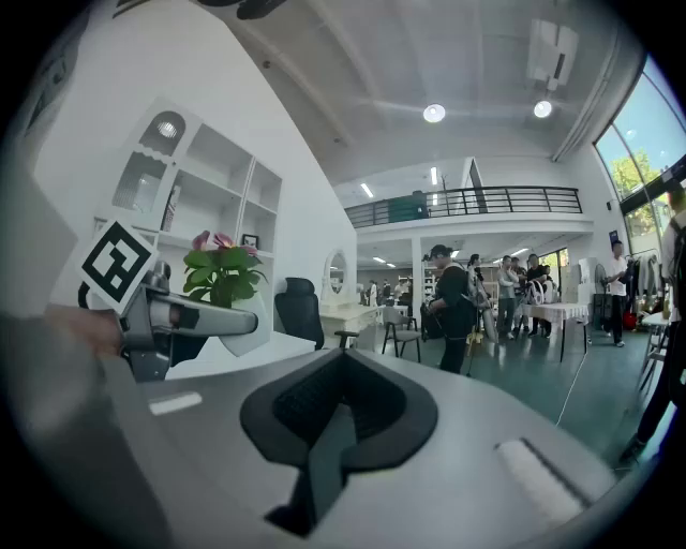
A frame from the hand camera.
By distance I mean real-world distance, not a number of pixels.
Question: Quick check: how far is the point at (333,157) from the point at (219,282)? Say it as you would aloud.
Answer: three hundred forty-six centimetres

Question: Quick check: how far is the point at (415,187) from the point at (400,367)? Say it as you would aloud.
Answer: four hundred thirty-one centimetres

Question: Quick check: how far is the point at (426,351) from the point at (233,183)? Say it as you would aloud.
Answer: three hundred twenty-three centimetres

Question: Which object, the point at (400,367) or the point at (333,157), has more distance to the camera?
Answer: the point at (333,157)

